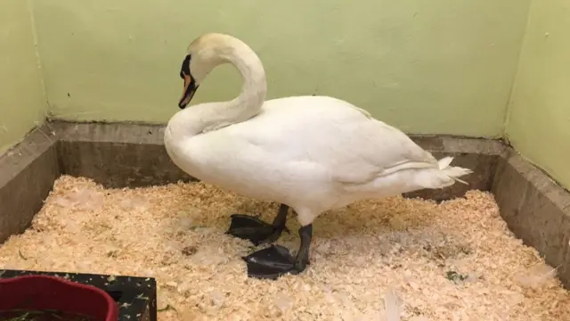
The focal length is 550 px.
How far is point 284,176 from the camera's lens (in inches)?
60.5

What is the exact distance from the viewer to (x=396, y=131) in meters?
1.76

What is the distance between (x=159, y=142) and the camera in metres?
2.16

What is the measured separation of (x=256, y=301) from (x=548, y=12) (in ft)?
4.65

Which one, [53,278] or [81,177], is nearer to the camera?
[53,278]

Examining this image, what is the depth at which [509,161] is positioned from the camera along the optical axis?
6.97 feet

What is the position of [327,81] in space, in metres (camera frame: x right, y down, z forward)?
(0.16, -0.30, 2.12)

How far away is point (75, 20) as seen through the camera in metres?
2.04

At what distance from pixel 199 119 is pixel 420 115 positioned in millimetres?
970

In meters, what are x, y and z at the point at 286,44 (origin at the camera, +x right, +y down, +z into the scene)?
(0.00, -0.43, 2.06)

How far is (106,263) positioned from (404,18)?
1.34 metres

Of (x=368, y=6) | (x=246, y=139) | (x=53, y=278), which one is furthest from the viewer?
(x=368, y=6)

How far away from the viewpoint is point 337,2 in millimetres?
1999

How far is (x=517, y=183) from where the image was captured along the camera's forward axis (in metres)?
2.05

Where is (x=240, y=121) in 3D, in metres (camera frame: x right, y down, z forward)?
(-0.13, -0.12, 1.65)

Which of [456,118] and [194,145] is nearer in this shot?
[194,145]

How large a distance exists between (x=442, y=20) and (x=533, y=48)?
352 mm

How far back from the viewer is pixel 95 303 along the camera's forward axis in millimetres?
1130

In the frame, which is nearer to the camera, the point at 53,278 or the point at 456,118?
the point at 53,278

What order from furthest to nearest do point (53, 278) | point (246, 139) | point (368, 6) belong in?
point (368, 6), point (246, 139), point (53, 278)

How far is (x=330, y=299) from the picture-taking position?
1.61 meters

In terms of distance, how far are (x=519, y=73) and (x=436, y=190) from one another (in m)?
0.55

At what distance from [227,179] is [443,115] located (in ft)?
3.40
